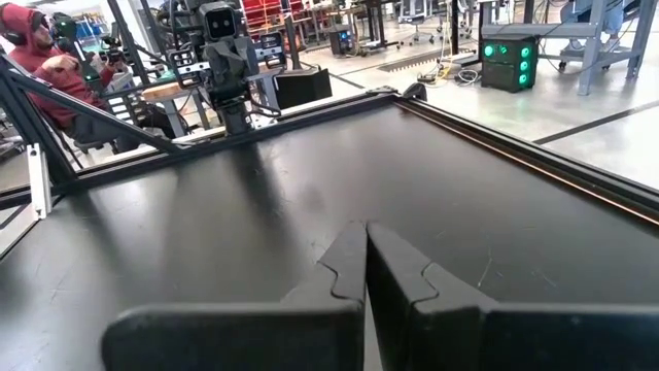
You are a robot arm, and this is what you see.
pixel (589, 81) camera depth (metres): 2.7
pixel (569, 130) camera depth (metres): 2.2
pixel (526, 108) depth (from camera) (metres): 2.7
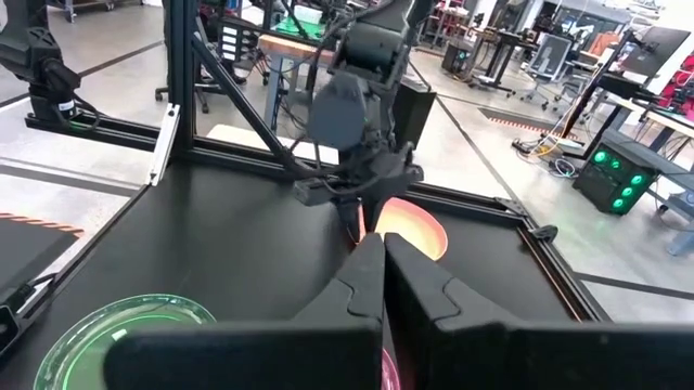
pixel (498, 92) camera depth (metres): 5.4
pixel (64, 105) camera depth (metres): 0.7
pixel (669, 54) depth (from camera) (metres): 3.0
